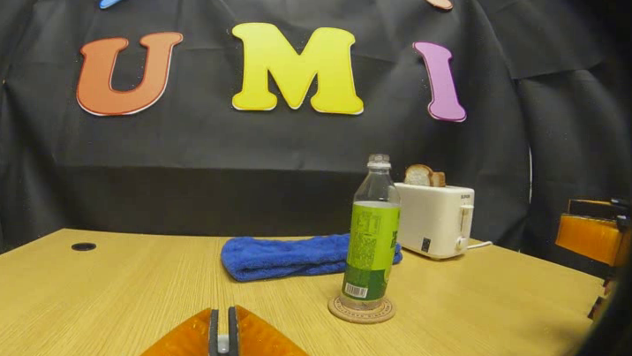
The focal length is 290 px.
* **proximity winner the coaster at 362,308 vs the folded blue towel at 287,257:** coaster
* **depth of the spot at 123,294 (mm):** 266
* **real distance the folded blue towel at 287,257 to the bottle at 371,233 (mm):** 172
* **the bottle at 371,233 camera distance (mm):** 302
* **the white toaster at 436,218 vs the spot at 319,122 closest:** white toaster at 436,218
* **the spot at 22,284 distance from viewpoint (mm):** 194
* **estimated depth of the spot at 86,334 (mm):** 161
